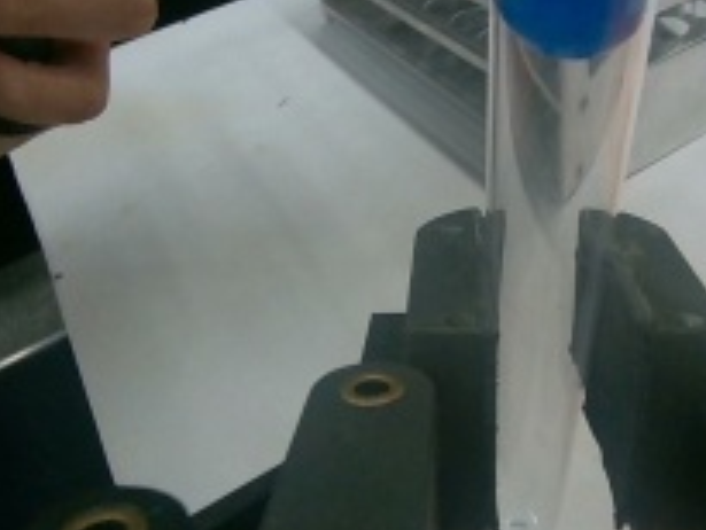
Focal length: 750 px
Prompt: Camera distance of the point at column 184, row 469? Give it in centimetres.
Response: 24.3 centimetres, roughly.

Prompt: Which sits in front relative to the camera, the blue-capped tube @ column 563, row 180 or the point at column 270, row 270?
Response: Going with the blue-capped tube @ column 563, row 180.

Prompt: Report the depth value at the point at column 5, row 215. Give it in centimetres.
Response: That's 134.4 centimetres.

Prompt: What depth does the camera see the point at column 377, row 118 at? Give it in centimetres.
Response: That's 36.4 centimetres.

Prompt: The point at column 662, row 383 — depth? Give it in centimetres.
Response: 7.0 centimetres from the camera.

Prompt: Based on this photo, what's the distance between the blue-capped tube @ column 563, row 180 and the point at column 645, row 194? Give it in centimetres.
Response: About 23.2 centimetres, straight-line.

